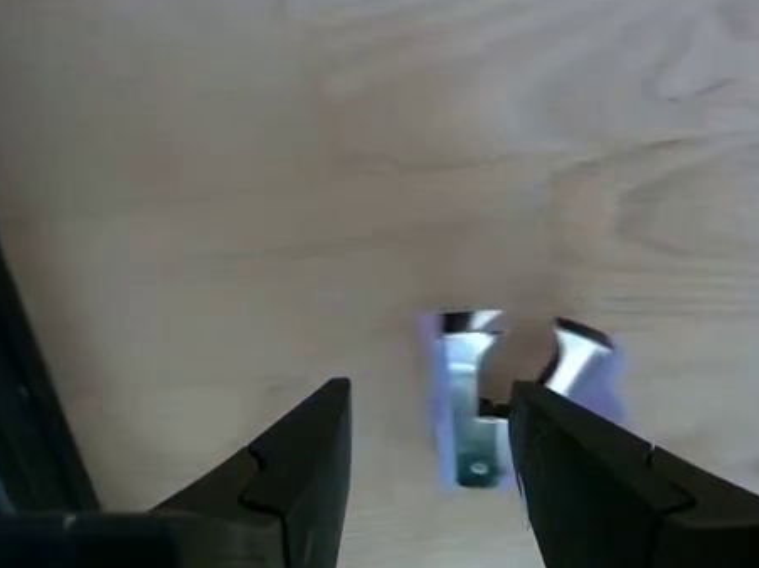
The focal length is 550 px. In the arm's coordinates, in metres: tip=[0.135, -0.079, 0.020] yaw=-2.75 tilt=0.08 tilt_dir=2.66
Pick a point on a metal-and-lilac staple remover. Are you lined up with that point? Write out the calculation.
Metal-and-lilac staple remover: pixel (470, 405)
Spot straight below the gripper: (409, 322)
Gap right in the image ~ 0.015 m
Gap up in the image ~ -0.017 m
Image right, in the arm's axes = (cos(yaw), sin(yaw)) = (cos(-2.75), sin(-2.75)) = (-0.924, -0.382)
Image up, in the arm's axes = (-sin(yaw), cos(yaw)) = (0.382, -0.924)
Move = gap right * image right + gap up * image up = 0.015 * (-0.924, -0.382) + (-0.017) * (0.382, -0.924) = (-0.020, 0.010) m
Goal = tip + move = (0.135, -0.079) + (-0.020, 0.010) = (0.115, -0.069) m
Distance to move = sqrt((-0.020)**2 + 0.010**2) = 0.022 m
Lined up (within 0.02 m)? 0.022 >= 0.02, so no
